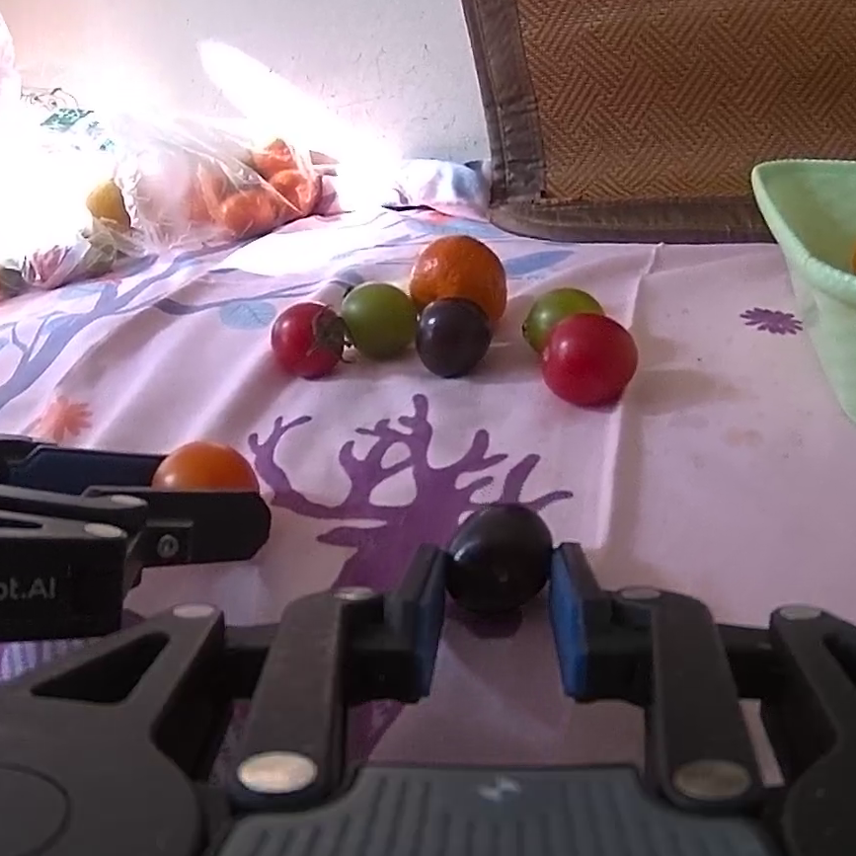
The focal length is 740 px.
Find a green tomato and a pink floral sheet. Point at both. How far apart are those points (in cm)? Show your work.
Green tomato: pixel (551, 305), depth ≈ 25.8 cm
Pink floral sheet: pixel (782, 502), depth ≈ 18.6 cm
Difference in the image plane ≈ 8.3 cm
Depth difference = 25.8 − 18.6 = 7.2 cm
Distance = √(difference in the image plane² + depth difference²) = √(8.3² + 7.2²) = 11.0 cm
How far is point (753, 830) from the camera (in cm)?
5.0
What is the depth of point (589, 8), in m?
0.417
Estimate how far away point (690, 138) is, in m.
0.441
